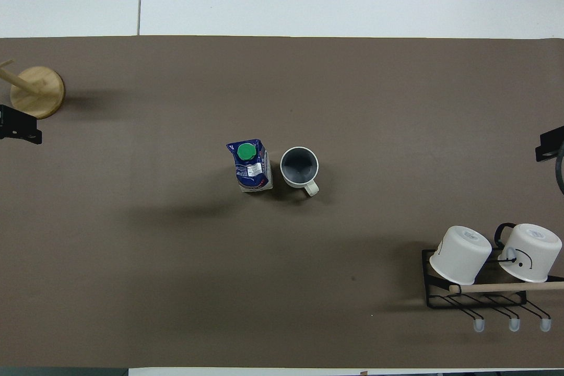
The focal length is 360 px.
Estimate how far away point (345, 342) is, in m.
0.817
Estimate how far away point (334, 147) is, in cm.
87.0
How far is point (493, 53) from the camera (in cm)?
88.9
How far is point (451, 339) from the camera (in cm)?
81.4
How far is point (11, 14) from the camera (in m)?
0.920
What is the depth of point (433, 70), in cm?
88.6
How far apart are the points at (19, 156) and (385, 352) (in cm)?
98.8
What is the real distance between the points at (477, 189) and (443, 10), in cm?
46.5
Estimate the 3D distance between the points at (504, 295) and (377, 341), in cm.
31.6
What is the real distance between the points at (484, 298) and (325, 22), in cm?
76.9
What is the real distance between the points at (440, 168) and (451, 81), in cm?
22.1
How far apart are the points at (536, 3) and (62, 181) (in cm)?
126.1
